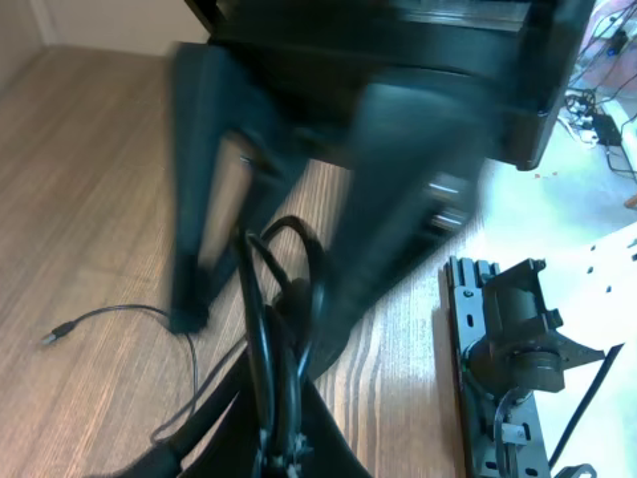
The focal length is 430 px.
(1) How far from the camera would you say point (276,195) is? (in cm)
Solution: 15.7 cm
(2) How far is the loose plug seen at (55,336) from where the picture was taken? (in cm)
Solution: 44.6 cm
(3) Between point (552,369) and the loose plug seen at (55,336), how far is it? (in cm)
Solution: 48.0 cm
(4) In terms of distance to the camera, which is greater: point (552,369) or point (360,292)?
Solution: point (552,369)
